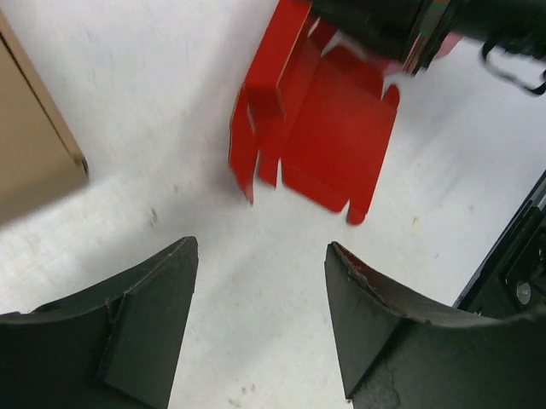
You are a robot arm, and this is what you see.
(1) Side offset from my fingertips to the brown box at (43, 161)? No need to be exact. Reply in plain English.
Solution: From here, 0.10 metres to the left.
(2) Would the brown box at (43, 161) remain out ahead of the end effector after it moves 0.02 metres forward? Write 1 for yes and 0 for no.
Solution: 1
